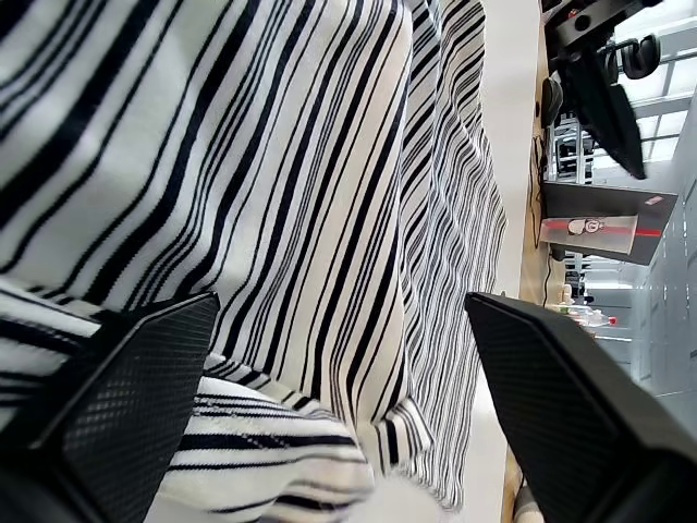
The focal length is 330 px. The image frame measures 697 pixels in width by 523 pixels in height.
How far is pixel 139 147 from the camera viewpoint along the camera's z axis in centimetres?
8.8

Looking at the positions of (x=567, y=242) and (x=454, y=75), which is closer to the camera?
(x=454, y=75)

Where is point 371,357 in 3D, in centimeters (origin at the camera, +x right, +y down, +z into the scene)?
(1.3, 3.7, 16.0)

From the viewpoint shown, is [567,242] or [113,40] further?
[567,242]

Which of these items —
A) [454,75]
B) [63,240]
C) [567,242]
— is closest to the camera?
[63,240]

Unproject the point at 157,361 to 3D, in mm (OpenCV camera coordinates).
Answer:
(-40, 17, 70)

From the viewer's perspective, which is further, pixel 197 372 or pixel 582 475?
pixel 197 372

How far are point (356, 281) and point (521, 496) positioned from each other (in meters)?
0.66

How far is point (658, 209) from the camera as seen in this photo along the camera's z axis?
63.5 cm

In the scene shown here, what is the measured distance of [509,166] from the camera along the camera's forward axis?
0.46 meters

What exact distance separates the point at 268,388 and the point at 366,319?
56 millimetres

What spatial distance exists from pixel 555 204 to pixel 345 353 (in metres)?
0.81

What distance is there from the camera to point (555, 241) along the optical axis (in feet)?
2.51

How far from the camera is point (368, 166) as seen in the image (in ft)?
0.47

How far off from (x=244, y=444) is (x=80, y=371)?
0.06 meters

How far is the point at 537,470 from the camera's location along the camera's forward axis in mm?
68

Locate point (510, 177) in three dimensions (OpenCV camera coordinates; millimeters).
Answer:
(231, -147, 465)

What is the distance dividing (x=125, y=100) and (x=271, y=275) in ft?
0.21

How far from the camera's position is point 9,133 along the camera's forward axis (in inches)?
2.79

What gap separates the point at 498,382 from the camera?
0.08 meters

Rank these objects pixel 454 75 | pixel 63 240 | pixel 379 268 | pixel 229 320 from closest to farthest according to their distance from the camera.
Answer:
pixel 63 240, pixel 229 320, pixel 379 268, pixel 454 75

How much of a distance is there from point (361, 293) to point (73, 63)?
0.385 ft

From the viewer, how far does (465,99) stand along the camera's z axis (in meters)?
0.24
